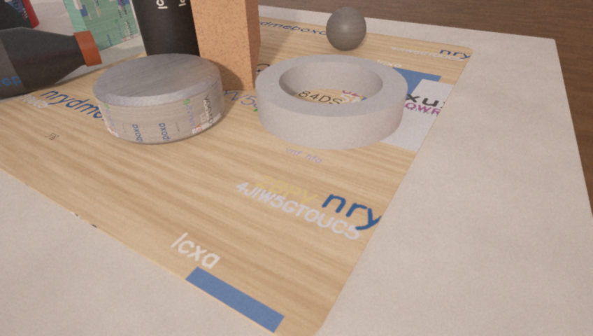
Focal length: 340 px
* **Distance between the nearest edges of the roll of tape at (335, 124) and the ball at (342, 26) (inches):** 2.5
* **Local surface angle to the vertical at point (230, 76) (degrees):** 0
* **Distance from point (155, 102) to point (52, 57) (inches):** 5.8
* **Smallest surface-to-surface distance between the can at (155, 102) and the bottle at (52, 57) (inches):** 2.6
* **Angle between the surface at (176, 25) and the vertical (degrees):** 0
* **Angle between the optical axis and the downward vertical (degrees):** 53
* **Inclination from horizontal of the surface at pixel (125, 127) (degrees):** 90
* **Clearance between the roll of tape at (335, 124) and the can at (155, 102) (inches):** 1.0
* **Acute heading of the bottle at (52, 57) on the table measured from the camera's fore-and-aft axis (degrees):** 56
